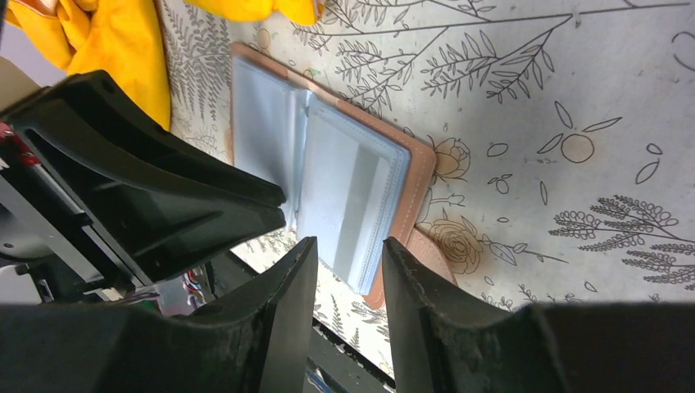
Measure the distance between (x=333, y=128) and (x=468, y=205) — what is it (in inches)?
3.07

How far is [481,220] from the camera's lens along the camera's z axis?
0.143m

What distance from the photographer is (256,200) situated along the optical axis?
21.7cm

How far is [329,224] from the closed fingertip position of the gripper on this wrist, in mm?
58

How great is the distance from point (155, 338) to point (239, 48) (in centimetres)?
22.7

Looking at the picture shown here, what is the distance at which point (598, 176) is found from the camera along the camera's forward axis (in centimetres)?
10.8

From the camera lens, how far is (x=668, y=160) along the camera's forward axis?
96 millimetres

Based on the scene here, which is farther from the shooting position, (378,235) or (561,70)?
(378,235)

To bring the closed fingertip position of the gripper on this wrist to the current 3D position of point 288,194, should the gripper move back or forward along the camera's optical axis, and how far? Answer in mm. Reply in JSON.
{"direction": "forward", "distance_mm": 78}

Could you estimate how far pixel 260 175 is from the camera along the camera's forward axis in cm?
25.0

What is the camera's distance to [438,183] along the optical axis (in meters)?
0.152

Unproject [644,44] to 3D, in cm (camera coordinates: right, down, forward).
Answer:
(7.7, -4.1, 9.2)

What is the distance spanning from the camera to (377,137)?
0.532ft

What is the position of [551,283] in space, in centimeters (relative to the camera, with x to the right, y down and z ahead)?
(7.4, 3.1, 13.0)

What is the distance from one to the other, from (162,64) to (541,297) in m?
0.339

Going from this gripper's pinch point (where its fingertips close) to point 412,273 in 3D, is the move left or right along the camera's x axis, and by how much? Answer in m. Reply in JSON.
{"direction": "right", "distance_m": 0.018}

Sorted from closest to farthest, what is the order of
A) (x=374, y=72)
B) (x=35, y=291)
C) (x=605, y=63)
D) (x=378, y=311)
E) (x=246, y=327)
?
(x=246, y=327) < (x=605, y=63) < (x=374, y=72) < (x=378, y=311) < (x=35, y=291)

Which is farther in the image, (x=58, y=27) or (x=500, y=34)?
(x=58, y=27)

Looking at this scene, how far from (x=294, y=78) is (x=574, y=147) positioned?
0.467 ft

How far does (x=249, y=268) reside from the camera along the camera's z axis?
34.0 cm

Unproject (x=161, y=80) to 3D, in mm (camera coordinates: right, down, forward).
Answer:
(-173, -110, 322)

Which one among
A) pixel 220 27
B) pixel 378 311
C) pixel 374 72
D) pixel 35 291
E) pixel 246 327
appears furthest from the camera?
pixel 35 291

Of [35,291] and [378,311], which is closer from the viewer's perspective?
[378,311]

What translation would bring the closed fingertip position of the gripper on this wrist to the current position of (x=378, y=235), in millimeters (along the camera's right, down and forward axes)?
(15, -1, 30)

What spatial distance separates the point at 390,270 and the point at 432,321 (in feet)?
0.175

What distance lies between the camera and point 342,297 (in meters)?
0.236

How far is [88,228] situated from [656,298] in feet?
0.750
